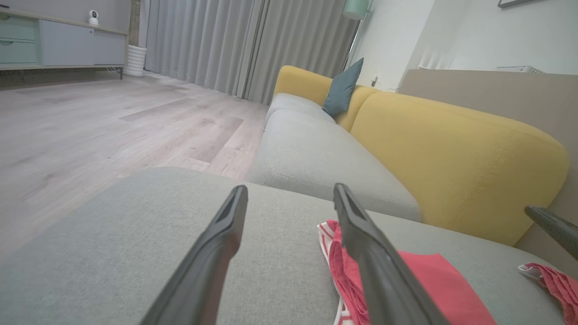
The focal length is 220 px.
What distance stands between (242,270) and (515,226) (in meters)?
0.868

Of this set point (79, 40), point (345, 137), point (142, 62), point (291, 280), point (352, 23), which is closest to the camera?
point (291, 280)

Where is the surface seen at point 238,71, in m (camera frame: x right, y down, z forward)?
(-0.798, -1.583, 3.453)

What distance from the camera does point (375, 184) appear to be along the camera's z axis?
28.30 inches

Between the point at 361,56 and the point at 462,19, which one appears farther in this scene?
the point at 361,56

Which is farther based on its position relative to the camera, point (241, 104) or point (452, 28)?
point (241, 104)

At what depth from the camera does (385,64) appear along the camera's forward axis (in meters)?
2.095

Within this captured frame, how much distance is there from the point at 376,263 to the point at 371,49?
10.027ft

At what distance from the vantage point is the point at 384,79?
2034 millimetres

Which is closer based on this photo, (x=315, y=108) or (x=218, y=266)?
(x=218, y=266)

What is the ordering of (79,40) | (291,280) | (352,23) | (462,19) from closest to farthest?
(291,280), (462,19), (79,40), (352,23)

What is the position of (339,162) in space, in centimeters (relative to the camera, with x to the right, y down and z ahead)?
(17.6, -3.6, 77.2)

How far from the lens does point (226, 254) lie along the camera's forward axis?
0.077m

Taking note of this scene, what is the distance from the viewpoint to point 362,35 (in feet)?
9.869

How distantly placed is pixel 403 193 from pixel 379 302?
776 mm

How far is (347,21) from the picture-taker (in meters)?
3.249

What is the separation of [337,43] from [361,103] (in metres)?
2.274

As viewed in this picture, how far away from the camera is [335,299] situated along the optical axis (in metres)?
0.256

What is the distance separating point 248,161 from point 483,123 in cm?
117.1

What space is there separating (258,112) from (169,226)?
2751 mm

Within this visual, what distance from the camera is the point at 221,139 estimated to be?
167.0 cm

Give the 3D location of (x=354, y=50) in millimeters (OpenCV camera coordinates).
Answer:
(965, -1793, 3210)

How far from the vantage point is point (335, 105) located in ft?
6.219
